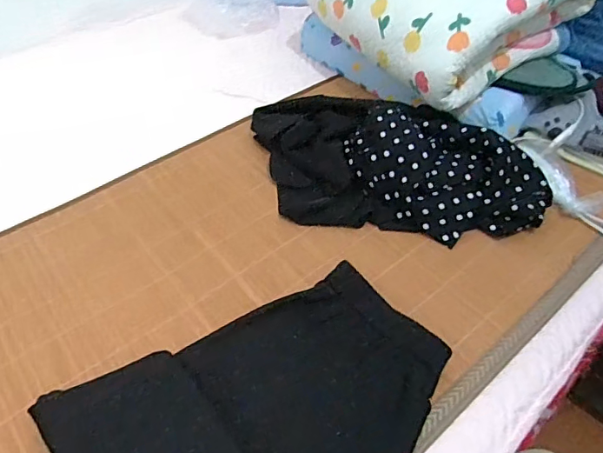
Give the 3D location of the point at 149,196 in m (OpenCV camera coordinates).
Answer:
(-0.236, -0.048, 0.786)

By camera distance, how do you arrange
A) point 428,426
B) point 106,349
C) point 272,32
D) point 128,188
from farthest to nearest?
point 272,32 → point 128,188 → point 106,349 → point 428,426

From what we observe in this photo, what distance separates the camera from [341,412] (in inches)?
21.35

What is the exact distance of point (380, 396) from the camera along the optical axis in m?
0.552

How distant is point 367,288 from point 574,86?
516 millimetres

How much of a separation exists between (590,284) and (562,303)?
6.0 cm

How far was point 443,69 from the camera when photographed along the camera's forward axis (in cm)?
74.2

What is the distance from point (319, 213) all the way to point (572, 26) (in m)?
0.635

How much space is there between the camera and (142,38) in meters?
1.173

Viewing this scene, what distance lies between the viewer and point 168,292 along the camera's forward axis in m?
0.671

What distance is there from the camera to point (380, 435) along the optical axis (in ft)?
1.745

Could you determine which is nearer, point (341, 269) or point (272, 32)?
point (341, 269)

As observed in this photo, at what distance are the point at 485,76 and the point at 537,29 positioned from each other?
5.02 inches

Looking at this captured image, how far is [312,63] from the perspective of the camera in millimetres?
1072

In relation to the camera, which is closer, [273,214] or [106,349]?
[106,349]

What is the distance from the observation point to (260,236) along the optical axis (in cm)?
73.4

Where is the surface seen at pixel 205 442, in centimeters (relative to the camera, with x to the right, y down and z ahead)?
(-9.7, 21.5, 53.4)

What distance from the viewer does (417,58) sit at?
30.52 inches

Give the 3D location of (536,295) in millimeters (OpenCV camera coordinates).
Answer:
(305, 87, 673)

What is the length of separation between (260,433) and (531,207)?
473 mm

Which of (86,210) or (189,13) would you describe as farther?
(189,13)

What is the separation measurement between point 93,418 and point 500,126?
71.0cm

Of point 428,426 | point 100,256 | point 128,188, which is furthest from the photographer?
point 128,188
